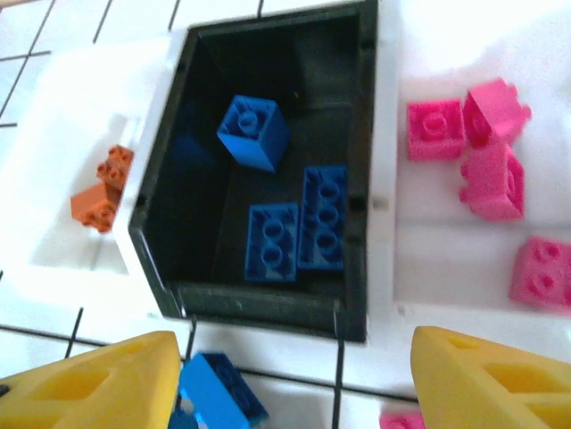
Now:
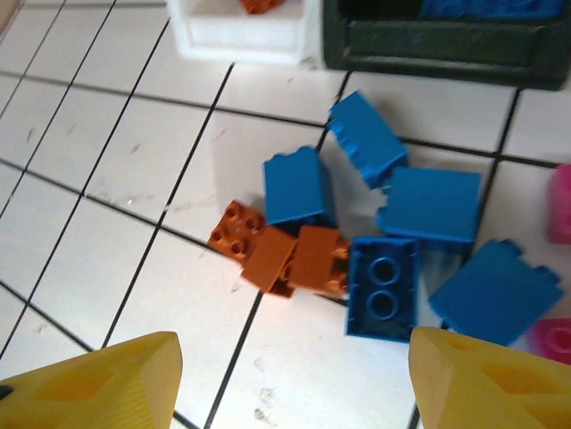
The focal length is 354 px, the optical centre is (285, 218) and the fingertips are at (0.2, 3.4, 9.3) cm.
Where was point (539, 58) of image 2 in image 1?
[343, 325]
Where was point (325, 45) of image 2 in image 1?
[159, 306]
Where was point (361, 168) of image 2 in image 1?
out of view
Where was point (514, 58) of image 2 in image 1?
[324, 324]
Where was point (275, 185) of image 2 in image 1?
out of view
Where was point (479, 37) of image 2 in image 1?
[291, 307]
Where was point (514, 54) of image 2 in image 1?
[323, 321]
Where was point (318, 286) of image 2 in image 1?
out of view
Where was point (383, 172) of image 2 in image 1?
out of view
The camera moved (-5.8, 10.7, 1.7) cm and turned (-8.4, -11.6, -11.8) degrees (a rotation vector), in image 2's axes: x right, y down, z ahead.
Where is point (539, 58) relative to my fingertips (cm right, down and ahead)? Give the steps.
Match in image 1: (343, 325)
Lens distortion: small
With the camera's turn undone = (343, 325) rotated by (8.4, 11.6, 11.8) degrees = (398, 291)
Parallax in y = 291 - 58 = 233 px
Pixels from centre = 291 - 218 = 73 px
Depth = (focal length * move down - pixels from centre * move ahead) / parallax = (354 * 10.7 - 73 * 1.7) / 233 = (3787.8 - 124.1) / 233 = 3663.7 / 233 = 15.7 cm
Right of the camera: about 11.4 cm
Down from the camera: about -7.2 cm
Offset = (right, down, depth) - fingertips = (11.4, -7.2, 15.7) - (0.2, 3.4, 9.3) = (11.2, -10.6, 6.4) cm
Is that point where the fingertips would close? no
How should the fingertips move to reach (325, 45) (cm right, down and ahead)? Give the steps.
Match in image 1: (159, 306)
Lens distortion: small
With the camera's turn undone = (159, 306) rotated by (8.4, 11.6, 11.8) degrees = (228, 231)
Parallax in y = 231 - 45 = 186 px
Pixels from centre = 231 - 218 = 13 px
Depth = (focal length * move down - pixels from centre * move ahead) / parallax = (354 * 10.7 - 13 * 1.7) / 186 = (3787.8 - 22.1) / 186 = 3765.7 / 186 = 20.2 cm
Right of the camera = (x - centre x) * depth / focal length = (325 - 285) * 20.2 / 354 = 2.3 cm
Down from the camera = (y - centre y) * depth / focal length = (45 - 218) * 20.2 / 354 = -9.9 cm
Offset = (right, down, depth) - fingertips = (2.3, -9.9, 20.2) - (0.2, 3.4, 9.3) = (2.1, -13.3, 10.9) cm
Is that point where the fingertips would close? no
